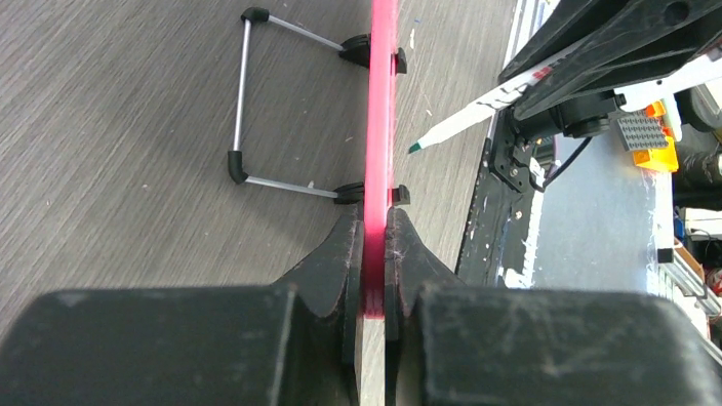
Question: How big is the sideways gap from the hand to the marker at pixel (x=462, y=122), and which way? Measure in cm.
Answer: Right 4.1 cm.

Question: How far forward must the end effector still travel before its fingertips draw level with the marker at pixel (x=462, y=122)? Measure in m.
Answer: 0.066 m.

